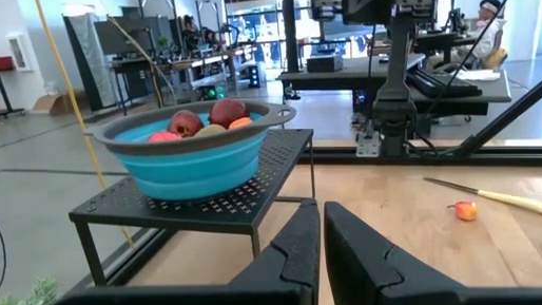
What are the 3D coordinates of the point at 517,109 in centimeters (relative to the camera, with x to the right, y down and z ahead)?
(48.4, -8.5, 64.3)

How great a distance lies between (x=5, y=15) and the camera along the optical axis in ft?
18.337

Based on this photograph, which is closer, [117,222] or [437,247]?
[117,222]

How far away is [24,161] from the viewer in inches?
158.19

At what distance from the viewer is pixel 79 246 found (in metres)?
2.208

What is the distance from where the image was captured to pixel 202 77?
5309mm

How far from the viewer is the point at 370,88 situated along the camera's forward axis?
1131mm

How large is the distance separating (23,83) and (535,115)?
7493mm

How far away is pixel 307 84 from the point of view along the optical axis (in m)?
1.263

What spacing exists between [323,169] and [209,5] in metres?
5.113

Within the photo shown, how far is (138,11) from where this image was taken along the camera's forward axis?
17.356 feet

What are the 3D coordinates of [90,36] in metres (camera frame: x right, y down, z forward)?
(-2.727, -1.754, 5.253)

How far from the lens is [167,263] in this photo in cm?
49.9

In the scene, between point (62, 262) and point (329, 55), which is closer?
point (329, 55)

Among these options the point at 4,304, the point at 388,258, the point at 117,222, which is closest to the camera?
the point at 388,258

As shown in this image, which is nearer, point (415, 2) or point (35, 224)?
point (415, 2)

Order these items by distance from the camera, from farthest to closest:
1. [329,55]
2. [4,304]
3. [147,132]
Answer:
1. [329,55]
2. [147,132]
3. [4,304]

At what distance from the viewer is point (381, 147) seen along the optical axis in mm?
781

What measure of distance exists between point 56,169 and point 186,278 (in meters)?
3.851

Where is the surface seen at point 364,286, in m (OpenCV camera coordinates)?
(0.018, 0.025, 0.063)

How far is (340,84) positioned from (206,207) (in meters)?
0.938

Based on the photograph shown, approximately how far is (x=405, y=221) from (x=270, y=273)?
0.525m
